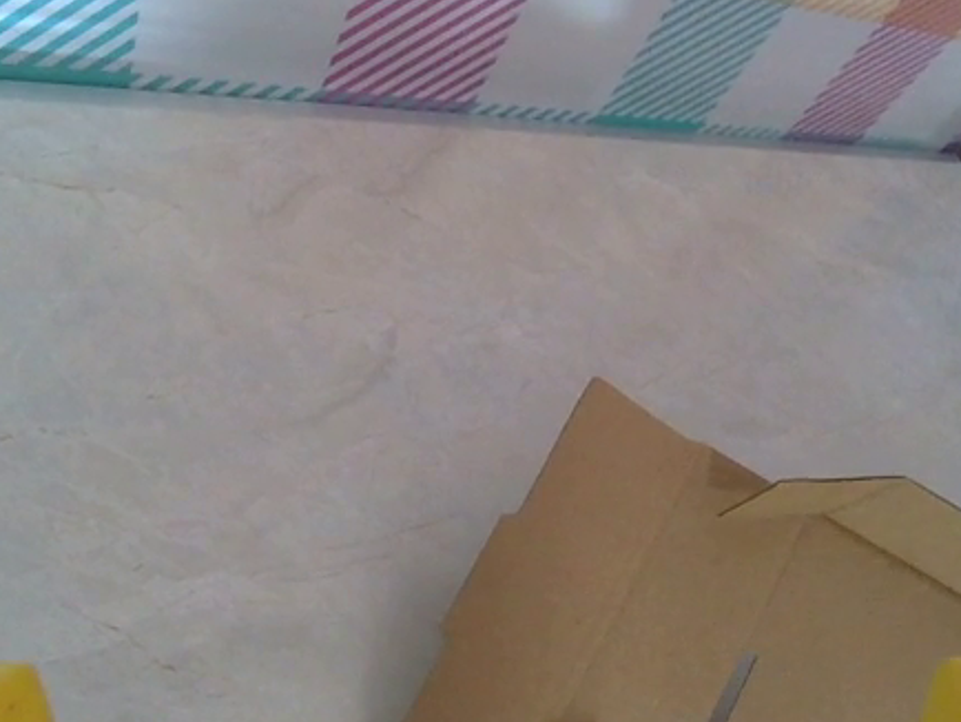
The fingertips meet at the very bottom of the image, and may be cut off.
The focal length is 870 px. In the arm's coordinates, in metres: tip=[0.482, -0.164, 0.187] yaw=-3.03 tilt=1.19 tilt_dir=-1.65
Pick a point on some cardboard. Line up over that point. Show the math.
Cardboard: at (669, 603)
Spot straight below the gripper: below the picture
Offset right in the picture: about 0.112 m
Offset up in the picture: about 0.079 m
Picture right, in the arm's axes = (cos(yaw), sin(yaw)) = (cos(-3.03), sin(-3.03)) = (-0.994, -0.111)
Picture up, in the arm's axes = (-sin(yaw), cos(yaw)) = (0.111, -0.994)
Move = offset right * picture right + offset up * picture up = 0.112 * (-0.994, -0.111) + 0.079 * (0.111, -0.994) = (-0.103, -0.091) m
Target = tip + move = (0.482, -0.164) + (-0.103, -0.091) = (0.379, -0.255) m
Distance to move = sqrt((-0.103)^2 + (-0.091)^2) = 0.137 m
Lined up to begin with (within 0.02 m)? 0.137 >= 0.02, so no
